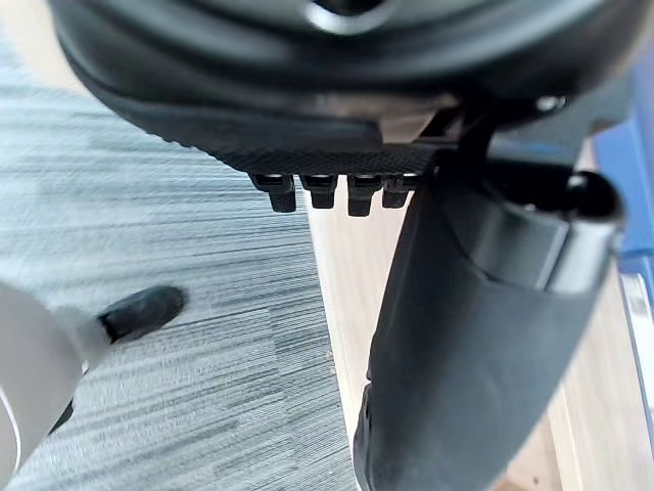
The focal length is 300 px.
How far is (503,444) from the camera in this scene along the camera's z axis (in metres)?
0.059

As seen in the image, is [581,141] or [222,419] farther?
[222,419]

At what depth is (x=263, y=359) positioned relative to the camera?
59.4cm

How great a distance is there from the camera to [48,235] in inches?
18.68

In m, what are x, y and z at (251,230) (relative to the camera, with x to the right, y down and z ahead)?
(-0.180, -0.060, 0.614)

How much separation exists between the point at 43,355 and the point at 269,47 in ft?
1.017

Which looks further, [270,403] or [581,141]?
[270,403]

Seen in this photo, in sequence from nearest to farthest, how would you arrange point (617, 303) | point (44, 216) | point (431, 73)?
point (431, 73), point (617, 303), point (44, 216)

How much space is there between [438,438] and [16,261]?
2.116 feet

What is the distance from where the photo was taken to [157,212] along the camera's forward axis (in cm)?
54.6

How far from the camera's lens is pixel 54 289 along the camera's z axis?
1.544 ft

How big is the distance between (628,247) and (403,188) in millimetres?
312

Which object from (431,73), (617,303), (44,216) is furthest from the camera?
(44,216)

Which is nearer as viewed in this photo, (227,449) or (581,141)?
(581,141)

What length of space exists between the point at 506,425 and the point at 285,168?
0.255 ft

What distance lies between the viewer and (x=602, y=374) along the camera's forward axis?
251mm

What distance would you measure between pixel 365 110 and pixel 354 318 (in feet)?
1.953

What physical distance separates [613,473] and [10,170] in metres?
0.828

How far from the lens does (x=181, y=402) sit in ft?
1.731

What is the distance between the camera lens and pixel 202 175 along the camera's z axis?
587mm

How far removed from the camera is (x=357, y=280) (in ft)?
2.093

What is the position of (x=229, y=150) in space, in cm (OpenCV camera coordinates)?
(-2.5, -2.5, 6.9)

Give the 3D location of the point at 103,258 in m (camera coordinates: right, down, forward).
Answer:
(-0.392, -0.003, 0.504)
